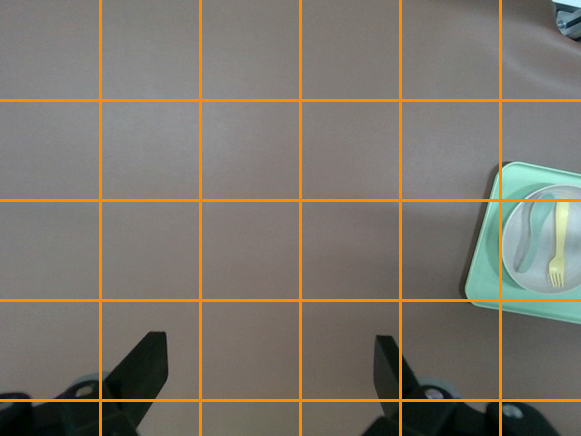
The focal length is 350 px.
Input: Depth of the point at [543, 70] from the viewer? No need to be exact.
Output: 59 cm
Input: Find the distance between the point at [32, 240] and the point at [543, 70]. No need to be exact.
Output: 91 cm
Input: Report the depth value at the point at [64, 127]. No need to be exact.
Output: 57 cm
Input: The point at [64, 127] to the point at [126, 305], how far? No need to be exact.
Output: 32 cm
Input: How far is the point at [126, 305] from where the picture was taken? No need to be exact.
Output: 62 cm
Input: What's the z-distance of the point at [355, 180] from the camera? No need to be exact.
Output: 60 cm
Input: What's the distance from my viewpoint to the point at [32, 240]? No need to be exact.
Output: 60 cm
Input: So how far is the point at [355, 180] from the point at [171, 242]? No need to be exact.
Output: 34 cm
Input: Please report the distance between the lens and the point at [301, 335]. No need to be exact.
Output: 64 cm
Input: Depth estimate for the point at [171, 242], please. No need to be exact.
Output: 61 cm
